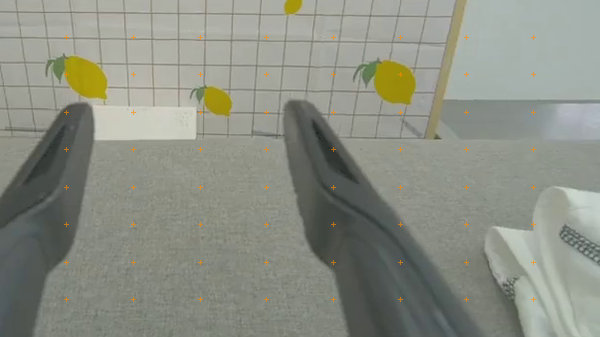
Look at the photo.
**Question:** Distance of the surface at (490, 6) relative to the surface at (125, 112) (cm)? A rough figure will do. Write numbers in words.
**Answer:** eighty-three centimetres

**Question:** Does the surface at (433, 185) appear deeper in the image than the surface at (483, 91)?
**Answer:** no

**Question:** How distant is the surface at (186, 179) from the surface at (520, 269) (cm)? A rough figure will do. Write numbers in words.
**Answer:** twenty-two centimetres

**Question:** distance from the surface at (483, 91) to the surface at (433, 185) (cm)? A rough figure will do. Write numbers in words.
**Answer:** ninety-six centimetres

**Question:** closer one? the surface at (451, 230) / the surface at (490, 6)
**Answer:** the surface at (451, 230)

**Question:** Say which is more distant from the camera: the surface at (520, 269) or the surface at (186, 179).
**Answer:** the surface at (186, 179)

